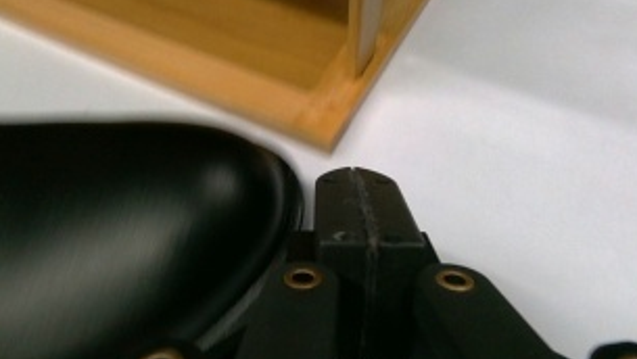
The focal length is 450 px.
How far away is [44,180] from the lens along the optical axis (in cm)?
16.6

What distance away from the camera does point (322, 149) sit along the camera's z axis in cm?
18.3

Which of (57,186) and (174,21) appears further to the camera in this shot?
(174,21)

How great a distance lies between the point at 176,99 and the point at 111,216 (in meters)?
0.068

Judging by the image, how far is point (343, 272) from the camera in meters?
0.079

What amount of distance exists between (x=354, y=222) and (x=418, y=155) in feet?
0.351

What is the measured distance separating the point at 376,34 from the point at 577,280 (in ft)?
0.397

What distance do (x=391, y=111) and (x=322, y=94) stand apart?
0.103 ft

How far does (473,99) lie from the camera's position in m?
0.203

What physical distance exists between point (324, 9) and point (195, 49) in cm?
6.8

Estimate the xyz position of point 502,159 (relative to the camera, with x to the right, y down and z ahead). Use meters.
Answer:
(0.074, -0.008, 0.184)

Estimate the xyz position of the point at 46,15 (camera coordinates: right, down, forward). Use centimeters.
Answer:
(-13.9, -8.4, 22.5)

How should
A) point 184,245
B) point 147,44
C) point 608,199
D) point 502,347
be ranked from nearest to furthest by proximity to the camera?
1. point 502,347
2. point 184,245
3. point 608,199
4. point 147,44

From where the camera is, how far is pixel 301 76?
0.669ft

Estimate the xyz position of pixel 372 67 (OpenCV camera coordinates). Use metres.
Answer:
(0.024, -0.049, 0.200)

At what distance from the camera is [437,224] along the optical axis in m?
0.168

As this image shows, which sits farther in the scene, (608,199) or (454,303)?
(608,199)

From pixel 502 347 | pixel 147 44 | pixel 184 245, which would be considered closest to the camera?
pixel 502 347

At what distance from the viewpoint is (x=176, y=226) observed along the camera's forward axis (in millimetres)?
154

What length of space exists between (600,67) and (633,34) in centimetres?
3.3

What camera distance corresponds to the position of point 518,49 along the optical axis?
0.720 feet

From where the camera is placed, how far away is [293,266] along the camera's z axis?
76 millimetres

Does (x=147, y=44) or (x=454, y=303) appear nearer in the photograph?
(x=454, y=303)
